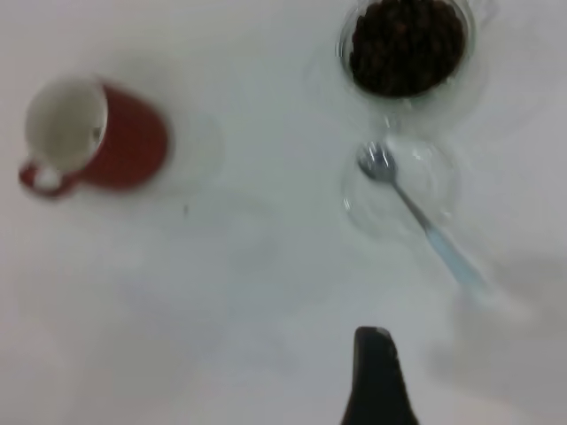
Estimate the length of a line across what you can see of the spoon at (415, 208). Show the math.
Real size ≈ 13.8 cm
Endpoints: (365, 150), (486, 290)
Size in pixels = √((486 − 365)² + (290 − 150)²) = 185 px
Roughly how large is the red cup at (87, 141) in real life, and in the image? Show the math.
Real size ≈ 11.2 cm
Endpoints: (26, 134), (166, 151)
Size in pixels = √((166 − 26)² + (151 − 134)²) = 141 px
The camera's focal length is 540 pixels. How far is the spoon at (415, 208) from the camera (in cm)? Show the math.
Depth = focal length × real size / size in pixels = 540 × 13.8 / 185 = 40.3 cm
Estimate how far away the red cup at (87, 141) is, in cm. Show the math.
Depth = focal length × real size / size in pixels = 540 × 11.2 / 141 = 42.9 cm
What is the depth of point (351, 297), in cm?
42.2
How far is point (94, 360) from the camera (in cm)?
48.2
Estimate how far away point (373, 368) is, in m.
0.102
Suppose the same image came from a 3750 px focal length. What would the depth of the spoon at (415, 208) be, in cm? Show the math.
Depth = focal length × real size / size in pixels = 3750 × 13.8 / 185 = 279.7 cm
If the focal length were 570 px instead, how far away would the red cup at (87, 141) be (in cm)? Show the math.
Depth = focal length × real size / size in pixels = 570 × 11.2 / 141 = 45.3 cm
